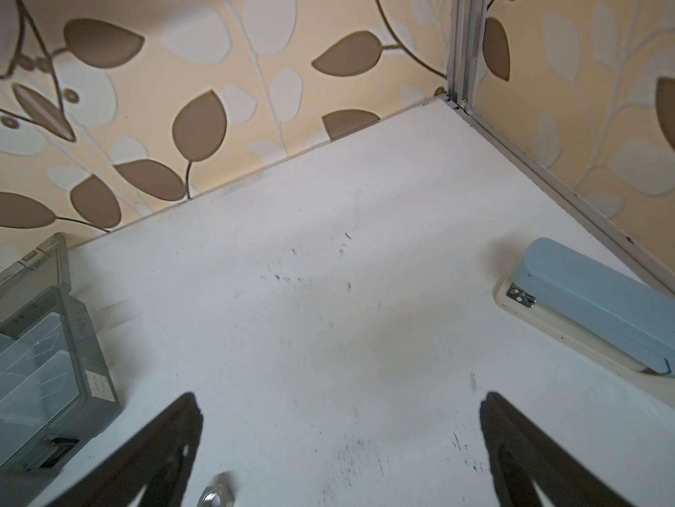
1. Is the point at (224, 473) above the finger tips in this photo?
No.
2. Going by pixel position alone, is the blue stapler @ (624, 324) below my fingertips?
No.
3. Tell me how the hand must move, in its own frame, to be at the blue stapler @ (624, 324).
Go 0.189 m right, 0.038 m down and 0.086 m forward.
